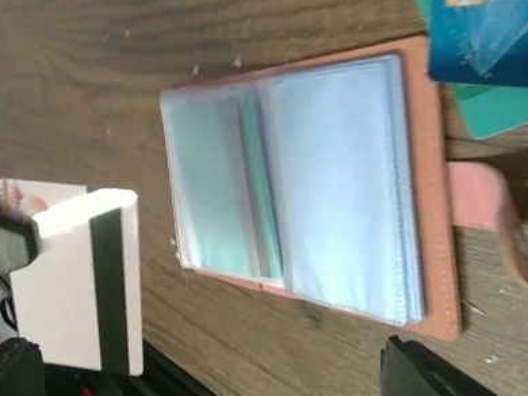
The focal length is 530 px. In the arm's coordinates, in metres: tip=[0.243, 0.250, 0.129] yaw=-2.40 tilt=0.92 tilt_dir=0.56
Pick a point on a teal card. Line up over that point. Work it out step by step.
Teal card: pixel (494, 110)
Spot straight below the gripper: (503, 228)
Offset right in the image ~ -0.010 m
Offset up in the image ~ 0.035 m
Image right, in the arm's axes = (cos(yaw), sin(yaw)) = (cos(-2.40), sin(-2.40)) = (-0.737, -0.675)
Image up, in the arm's axes = (-sin(yaw), cos(yaw)) = (0.675, -0.737)
Move = offset right * image right + offset up * image up = -0.010 * (-0.737, -0.675) + 0.035 * (0.675, -0.737) = (0.031, -0.019) m
New position = tip + move = (0.243, 0.250) + (0.031, -0.019) = (0.274, 0.231) m
Distance to move = sqrt(0.031**2 + (-0.019)**2) = 0.036 m
Already lined up (within 0.02 m)? 0.036 >= 0.02, so no
